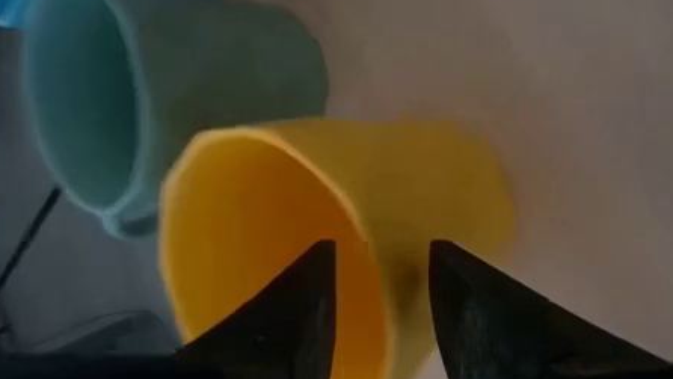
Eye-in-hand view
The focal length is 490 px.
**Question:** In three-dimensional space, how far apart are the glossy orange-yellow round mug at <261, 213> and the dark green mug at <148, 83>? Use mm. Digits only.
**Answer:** 54

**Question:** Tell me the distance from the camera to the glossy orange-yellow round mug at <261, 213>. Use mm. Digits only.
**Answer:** 164

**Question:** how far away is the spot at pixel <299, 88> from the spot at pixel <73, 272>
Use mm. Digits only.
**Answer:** 3275

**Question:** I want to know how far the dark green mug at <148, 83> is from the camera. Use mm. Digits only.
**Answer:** 148

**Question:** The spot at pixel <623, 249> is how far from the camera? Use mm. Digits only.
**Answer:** 155

